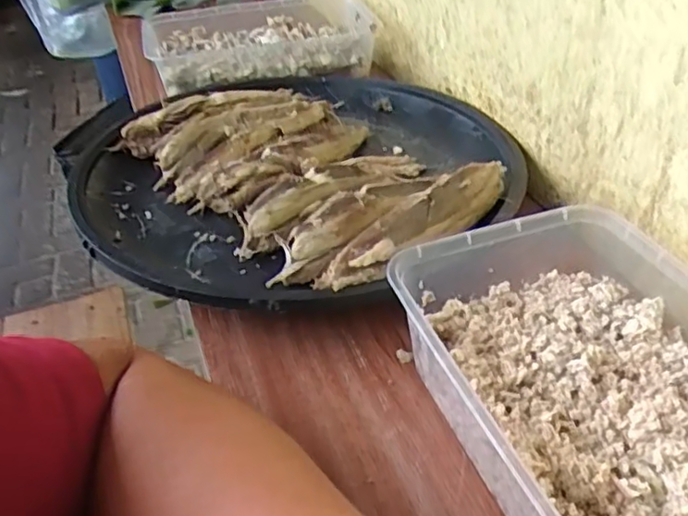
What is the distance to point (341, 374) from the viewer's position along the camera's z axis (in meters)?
0.412

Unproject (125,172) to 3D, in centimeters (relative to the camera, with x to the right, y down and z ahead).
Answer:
(-19.5, -7.6, 57.0)

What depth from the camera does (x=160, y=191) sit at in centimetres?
54.4

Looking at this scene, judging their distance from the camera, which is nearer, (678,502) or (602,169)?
(678,502)

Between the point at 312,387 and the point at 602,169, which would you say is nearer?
the point at 312,387

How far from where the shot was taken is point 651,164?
16.89 inches

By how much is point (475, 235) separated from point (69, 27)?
45.91 inches

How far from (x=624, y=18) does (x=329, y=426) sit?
1.053 feet

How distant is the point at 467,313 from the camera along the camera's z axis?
39.6 centimetres

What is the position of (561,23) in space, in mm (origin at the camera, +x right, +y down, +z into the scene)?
(161, -173, 472)

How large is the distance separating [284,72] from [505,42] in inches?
9.89

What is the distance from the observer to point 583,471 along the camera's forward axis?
0.962 feet

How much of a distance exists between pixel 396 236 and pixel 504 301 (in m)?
0.083

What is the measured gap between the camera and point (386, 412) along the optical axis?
38.6cm

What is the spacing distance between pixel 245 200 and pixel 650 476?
341 millimetres

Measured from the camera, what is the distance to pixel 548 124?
52.3cm

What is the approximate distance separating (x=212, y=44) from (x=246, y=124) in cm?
19.9

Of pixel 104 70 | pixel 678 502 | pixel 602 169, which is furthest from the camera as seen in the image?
pixel 104 70

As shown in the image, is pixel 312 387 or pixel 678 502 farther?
pixel 312 387

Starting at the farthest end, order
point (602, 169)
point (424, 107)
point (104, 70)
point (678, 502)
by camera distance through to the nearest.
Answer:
point (104, 70)
point (424, 107)
point (602, 169)
point (678, 502)

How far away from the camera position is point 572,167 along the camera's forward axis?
0.507 metres

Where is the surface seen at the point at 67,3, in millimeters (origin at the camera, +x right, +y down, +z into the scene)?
(-474, -436, 1093)

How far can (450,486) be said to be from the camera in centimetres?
34.6
